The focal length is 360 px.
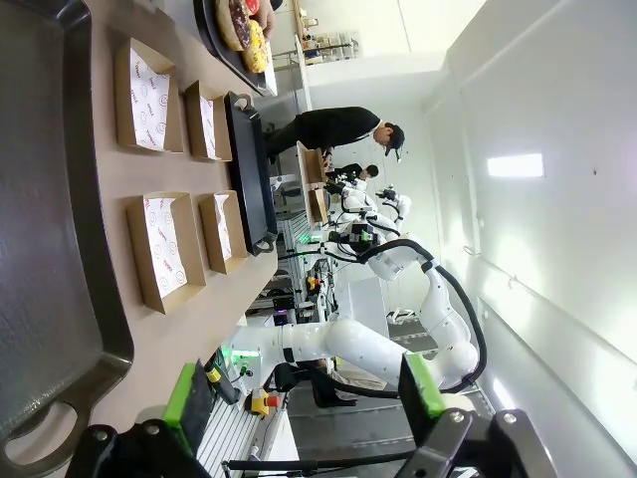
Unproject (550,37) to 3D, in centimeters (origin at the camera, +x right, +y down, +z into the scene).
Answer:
(162.6, -142.2, 177.4)

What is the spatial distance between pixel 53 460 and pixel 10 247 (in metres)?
0.166

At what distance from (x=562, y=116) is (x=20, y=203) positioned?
2719 mm

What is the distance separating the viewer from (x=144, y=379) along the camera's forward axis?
0.375m

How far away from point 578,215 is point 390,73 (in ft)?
9.712

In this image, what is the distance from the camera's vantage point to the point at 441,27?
3.860 meters

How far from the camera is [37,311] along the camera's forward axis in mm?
234

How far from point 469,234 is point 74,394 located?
4.125m

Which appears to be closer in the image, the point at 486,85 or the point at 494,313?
the point at 486,85

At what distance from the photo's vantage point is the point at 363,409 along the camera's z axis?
12.783 feet

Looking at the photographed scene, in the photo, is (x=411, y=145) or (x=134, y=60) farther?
(x=411, y=145)

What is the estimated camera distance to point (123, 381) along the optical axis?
0.336 metres

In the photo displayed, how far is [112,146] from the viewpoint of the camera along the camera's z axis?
14.90 inches

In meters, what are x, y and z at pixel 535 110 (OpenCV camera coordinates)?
(1.687, -1.026, 2.223)

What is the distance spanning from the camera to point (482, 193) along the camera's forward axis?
342.7cm

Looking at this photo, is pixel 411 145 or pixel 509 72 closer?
pixel 509 72

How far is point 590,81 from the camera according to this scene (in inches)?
60.77
